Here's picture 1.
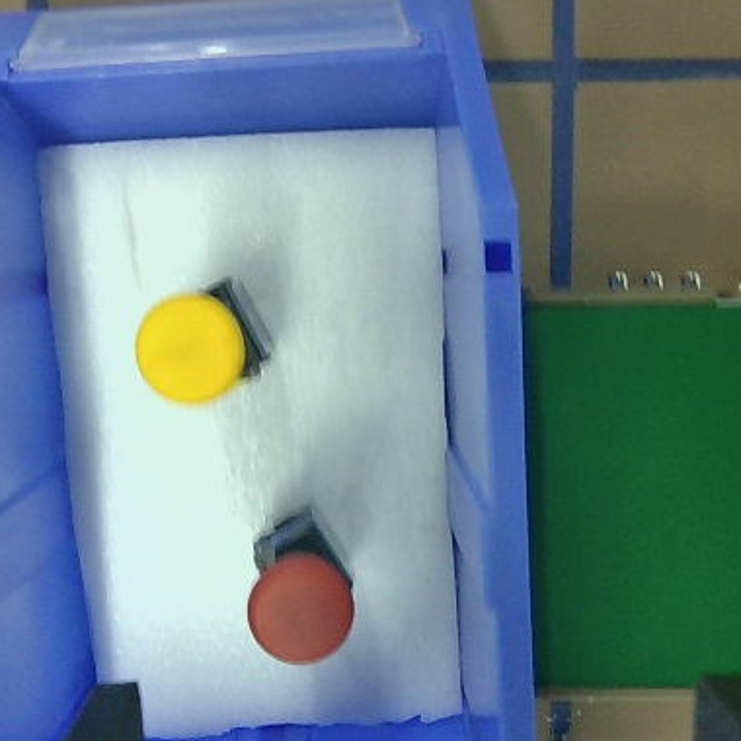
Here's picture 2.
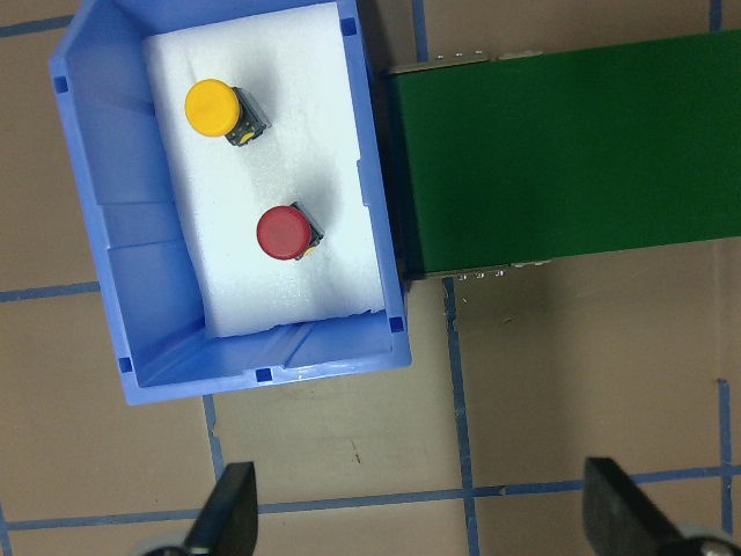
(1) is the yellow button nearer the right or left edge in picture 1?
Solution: left
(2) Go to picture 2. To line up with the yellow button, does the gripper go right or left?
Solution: left
